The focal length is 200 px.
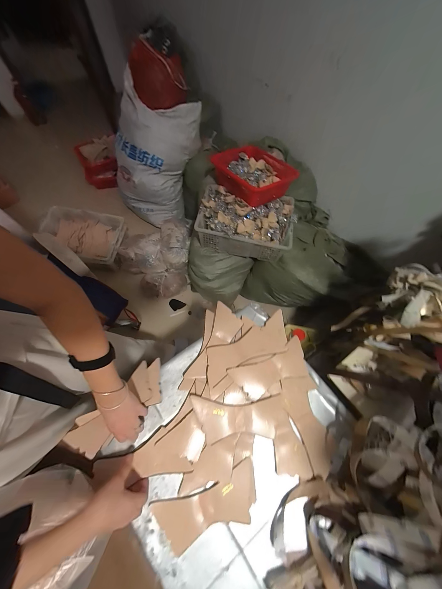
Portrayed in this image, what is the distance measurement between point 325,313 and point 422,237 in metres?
0.569

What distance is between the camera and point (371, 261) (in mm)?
1158

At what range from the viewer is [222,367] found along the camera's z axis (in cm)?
53.3

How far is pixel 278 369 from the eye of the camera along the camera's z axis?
540mm

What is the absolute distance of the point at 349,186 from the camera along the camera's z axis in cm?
110.1

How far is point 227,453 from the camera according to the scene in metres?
0.473

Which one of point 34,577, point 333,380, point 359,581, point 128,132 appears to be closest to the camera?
point 34,577

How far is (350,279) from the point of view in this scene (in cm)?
109.9

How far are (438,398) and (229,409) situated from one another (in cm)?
43.2

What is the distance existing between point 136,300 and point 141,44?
4.767ft

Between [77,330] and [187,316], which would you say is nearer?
[77,330]

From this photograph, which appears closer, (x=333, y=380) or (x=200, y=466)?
(x=200, y=466)

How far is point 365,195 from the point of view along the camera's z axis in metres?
1.092

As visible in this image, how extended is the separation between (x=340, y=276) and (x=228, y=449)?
3.314ft

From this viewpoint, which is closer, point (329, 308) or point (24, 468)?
point (24, 468)

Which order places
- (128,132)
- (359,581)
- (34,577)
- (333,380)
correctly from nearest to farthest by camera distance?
(34,577) < (359,581) < (333,380) < (128,132)

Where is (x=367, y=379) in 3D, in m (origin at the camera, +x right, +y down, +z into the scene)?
(0.360, 0.209, 0.500)

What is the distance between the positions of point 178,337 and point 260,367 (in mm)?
859

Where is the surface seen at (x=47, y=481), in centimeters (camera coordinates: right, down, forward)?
(-34.6, 37.3, 40.6)

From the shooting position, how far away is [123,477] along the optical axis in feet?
1.279

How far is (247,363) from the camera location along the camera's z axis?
0.543 m

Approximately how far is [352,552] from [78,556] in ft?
1.575

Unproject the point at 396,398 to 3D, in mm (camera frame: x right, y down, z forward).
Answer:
(426, 253, 494)
